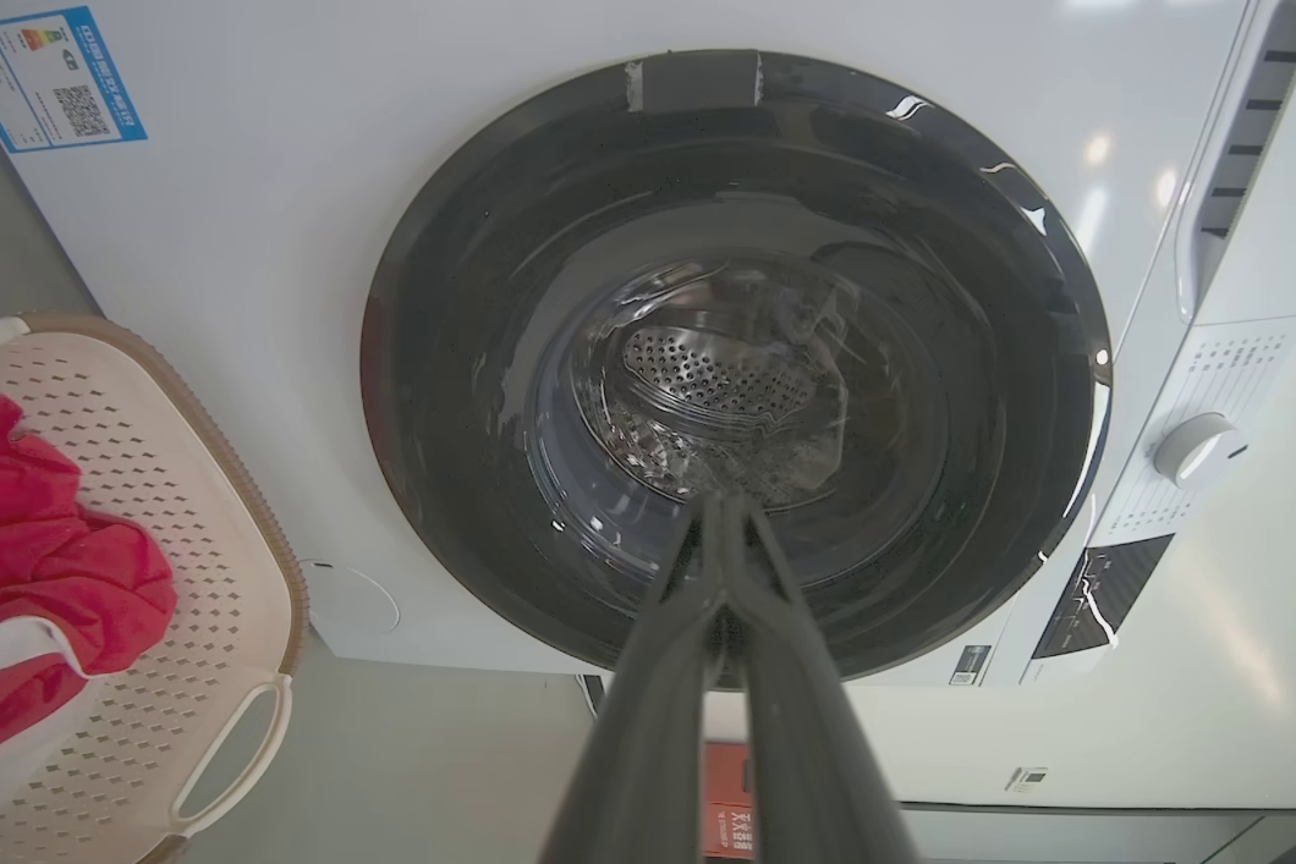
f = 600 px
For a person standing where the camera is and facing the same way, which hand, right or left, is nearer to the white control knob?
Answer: right
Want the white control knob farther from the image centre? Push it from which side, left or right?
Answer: left
